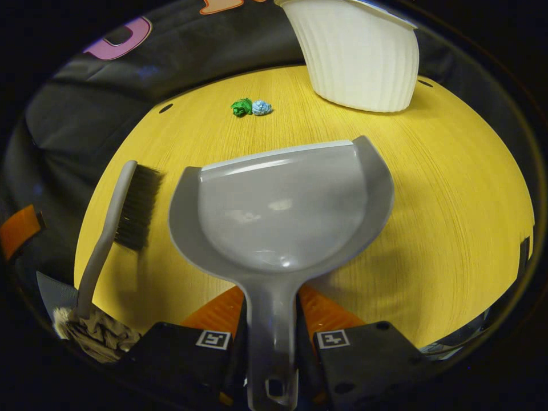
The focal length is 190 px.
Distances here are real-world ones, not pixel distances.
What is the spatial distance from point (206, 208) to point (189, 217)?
0.023 meters

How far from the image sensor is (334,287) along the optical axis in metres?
0.129

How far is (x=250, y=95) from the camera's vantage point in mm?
324

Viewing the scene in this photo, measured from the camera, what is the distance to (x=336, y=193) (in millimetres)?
161

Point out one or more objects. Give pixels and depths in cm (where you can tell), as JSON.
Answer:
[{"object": "crumpled cloth", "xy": [88, 334]}, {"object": "small grey broom", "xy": [119, 222], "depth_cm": 17.6}, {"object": "white ribbed bin", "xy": [362, 57]}, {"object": "yellow desktop", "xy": [447, 188]}, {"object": "grey dustpan", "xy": [282, 205], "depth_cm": 16.9}]

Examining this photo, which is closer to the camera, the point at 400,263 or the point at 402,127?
the point at 400,263

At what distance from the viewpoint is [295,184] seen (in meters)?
0.175

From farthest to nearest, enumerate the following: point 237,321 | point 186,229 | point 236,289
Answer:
point 186,229
point 236,289
point 237,321

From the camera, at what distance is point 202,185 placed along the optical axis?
20.1 cm

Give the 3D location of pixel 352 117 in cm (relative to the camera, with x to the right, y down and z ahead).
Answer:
(11.5, -14.7, 22.0)

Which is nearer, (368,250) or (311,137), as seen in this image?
(368,250)

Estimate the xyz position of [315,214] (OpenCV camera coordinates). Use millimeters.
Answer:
(37, 9, 158)

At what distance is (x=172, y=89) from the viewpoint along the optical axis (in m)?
0.463

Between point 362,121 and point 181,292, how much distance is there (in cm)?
33.5

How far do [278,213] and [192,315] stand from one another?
119 millimetres

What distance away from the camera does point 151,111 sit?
50.4 centimetres

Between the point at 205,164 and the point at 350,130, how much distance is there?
0.206 metres

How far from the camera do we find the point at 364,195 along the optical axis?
6.05 inches
